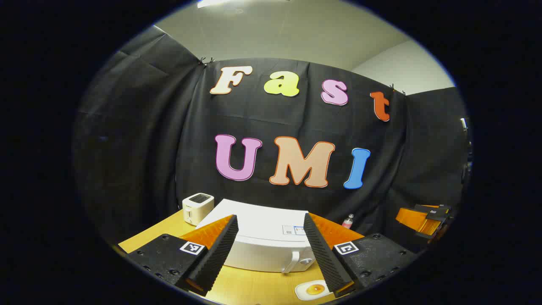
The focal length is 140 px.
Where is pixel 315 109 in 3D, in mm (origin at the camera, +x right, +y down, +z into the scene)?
(259, -300, 721)

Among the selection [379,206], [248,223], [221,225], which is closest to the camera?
[221,225]

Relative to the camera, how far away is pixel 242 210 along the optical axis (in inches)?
18.33

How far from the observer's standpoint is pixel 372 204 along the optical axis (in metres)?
0.66

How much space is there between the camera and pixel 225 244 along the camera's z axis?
0.09 metres

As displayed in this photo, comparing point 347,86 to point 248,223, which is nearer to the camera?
point 248,223

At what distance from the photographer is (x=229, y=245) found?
0.10 metres

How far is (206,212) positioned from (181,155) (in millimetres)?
478

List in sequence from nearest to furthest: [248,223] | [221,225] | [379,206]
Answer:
[221,225] → [248,223] → [379,206]

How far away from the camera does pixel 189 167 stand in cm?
80.2

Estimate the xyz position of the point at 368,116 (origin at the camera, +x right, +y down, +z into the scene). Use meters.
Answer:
(0.608, -0.276, 0.653)

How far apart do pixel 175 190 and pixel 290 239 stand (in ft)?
2.96

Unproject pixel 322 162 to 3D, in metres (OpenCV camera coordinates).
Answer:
(0.281, 0.043, 0.699)

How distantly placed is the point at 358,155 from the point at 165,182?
1.27m

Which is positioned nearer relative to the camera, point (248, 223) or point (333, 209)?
point (248, 223)

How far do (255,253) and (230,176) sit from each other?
57.8 cm

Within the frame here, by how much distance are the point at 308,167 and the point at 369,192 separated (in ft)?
1.48

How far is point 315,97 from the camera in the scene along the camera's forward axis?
722 mm

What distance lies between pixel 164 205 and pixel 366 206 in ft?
4.67

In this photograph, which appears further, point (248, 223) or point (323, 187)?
point (323, 187)

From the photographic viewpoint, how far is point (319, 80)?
0.72 meters

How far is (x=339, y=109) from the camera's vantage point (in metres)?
0.71

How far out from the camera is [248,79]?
2.617ft
